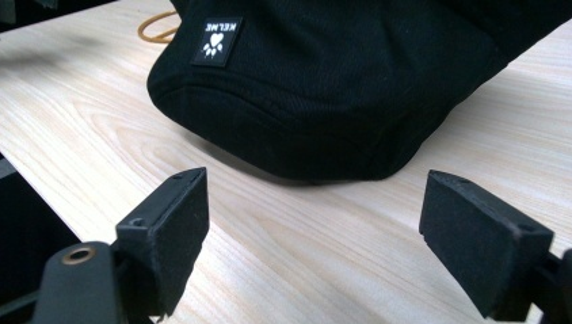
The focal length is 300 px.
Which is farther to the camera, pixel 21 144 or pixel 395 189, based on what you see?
pixel 21 144

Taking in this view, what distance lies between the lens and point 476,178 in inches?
6.71

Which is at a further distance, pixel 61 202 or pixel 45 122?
pixel 45 122

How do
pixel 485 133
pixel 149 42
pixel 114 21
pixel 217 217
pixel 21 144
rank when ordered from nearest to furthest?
pixel 217 217
pixel 485 133
pixel 21 144
pixel 149 42
pixel 114 21

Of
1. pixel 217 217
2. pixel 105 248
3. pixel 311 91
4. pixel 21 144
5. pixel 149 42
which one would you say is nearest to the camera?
pixel 105 248

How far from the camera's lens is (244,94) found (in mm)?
154

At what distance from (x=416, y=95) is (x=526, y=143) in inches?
4.14

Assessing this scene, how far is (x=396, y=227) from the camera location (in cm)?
15.1

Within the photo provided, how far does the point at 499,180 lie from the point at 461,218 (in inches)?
4.53

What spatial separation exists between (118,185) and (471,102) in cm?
26.2

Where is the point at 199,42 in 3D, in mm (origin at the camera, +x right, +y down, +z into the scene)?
(-51, -70, 173)

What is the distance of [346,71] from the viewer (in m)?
0.14

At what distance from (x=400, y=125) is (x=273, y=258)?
94 mm

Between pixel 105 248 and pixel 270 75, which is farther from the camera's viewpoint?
pixel 270 75

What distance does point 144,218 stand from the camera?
0.07 metres

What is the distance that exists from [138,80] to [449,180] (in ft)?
1.02

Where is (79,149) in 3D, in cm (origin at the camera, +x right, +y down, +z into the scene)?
(-15.9, -0.9, 22.5)

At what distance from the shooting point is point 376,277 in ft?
0.44

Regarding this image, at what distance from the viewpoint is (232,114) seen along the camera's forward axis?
0.524 feet

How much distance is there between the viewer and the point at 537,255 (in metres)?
0.06

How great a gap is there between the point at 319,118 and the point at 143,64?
282mm

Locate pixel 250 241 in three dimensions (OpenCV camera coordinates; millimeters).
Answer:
(-19, 41, 152)

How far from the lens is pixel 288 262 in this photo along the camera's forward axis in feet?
0.47
